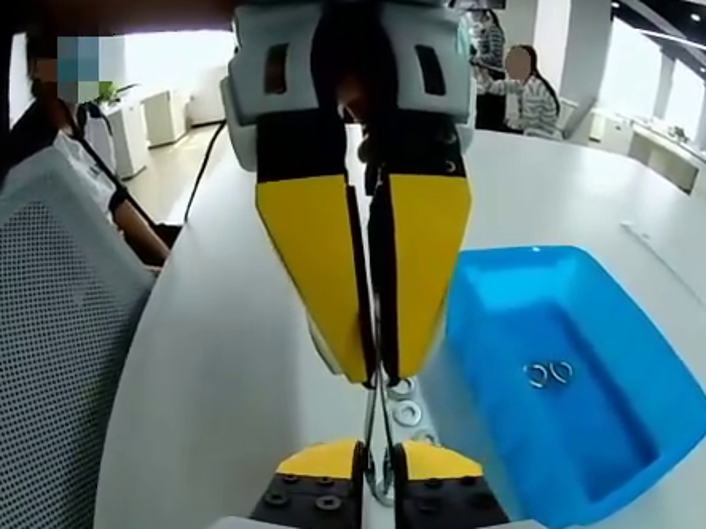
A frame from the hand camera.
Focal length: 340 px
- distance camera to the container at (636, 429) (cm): 13.5
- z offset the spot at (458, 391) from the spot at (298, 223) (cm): 10.6
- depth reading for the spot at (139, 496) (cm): 11.8
